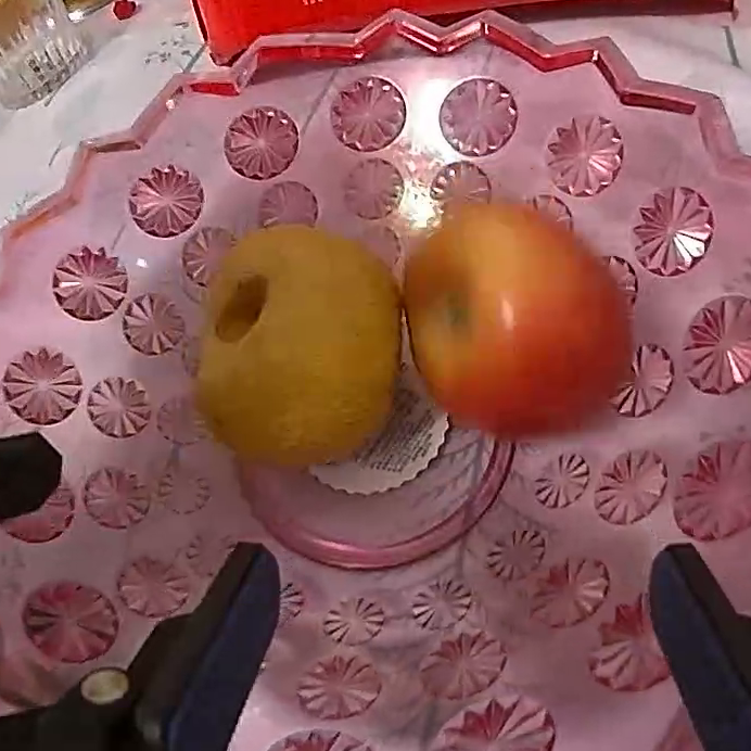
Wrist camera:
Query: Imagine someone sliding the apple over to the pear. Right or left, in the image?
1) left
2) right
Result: 1) left
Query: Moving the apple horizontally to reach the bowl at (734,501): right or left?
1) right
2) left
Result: 1) right
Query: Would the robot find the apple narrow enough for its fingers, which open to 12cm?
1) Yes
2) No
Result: 1) Yes
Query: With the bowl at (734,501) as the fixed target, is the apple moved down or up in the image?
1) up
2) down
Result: 2) down
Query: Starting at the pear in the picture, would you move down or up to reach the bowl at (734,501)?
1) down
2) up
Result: 1) down
